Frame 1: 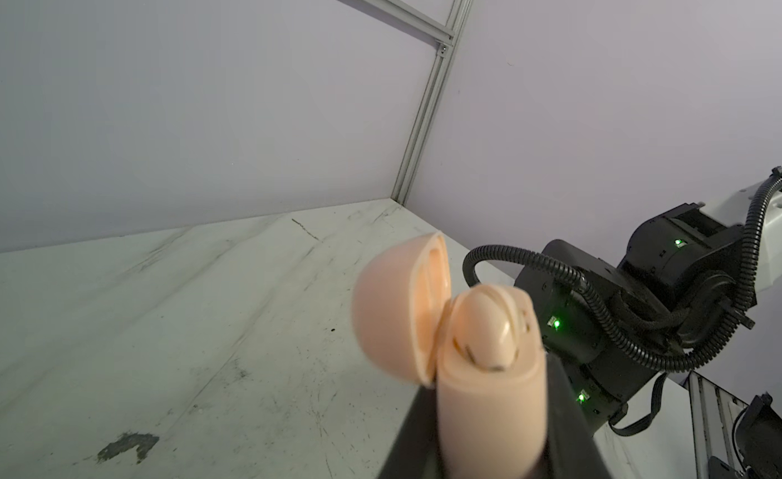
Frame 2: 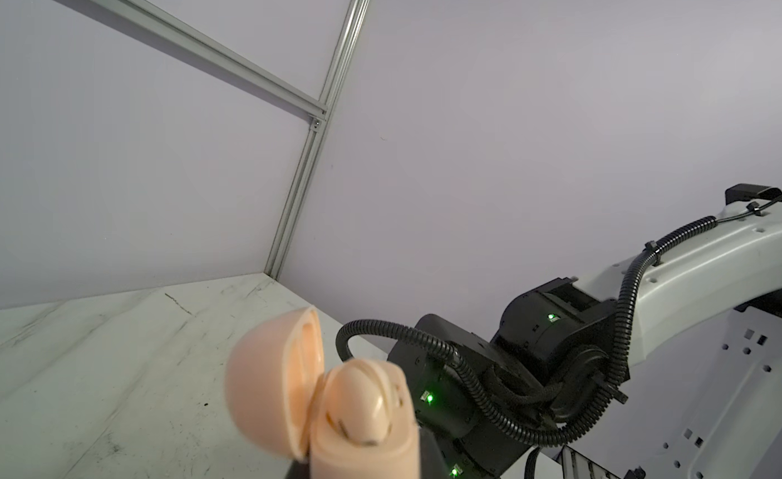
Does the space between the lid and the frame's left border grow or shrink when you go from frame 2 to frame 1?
grow
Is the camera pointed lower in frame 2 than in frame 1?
no
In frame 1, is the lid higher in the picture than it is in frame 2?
yes
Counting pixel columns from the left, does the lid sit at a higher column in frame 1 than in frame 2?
yes
